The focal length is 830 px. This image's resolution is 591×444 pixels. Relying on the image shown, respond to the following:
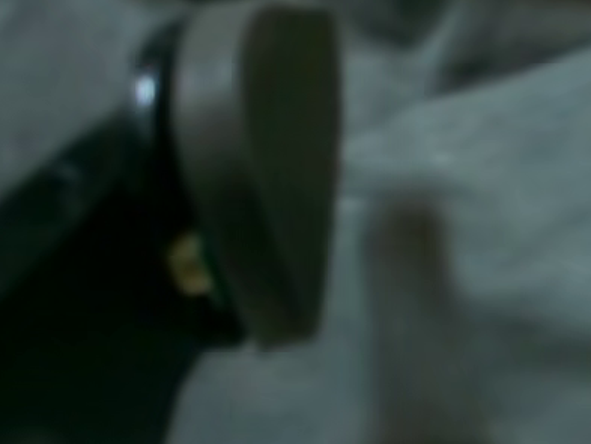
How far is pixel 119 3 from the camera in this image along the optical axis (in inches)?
7.34

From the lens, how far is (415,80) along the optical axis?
0.520 feet

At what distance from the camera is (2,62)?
198 millimetres

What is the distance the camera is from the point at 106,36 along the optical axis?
7.36 inches

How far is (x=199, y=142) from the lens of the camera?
8.6cm

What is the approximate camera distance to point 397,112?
0.160 m
